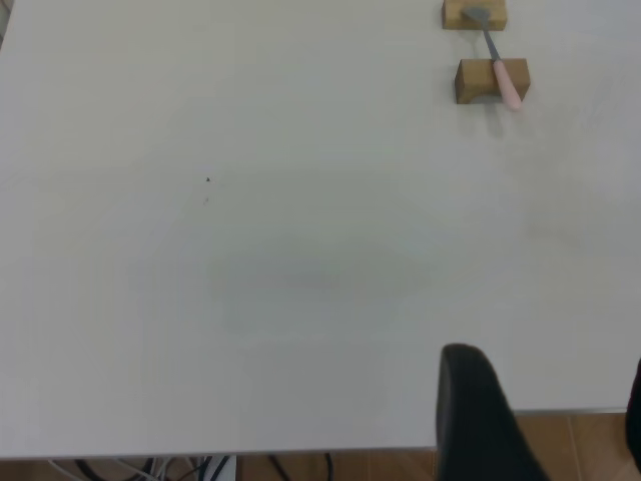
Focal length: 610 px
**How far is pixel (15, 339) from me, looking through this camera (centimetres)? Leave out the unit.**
48.0

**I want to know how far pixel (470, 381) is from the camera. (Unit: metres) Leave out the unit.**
0.106

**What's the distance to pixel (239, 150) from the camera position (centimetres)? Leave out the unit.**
55.4

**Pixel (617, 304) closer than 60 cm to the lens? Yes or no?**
yes

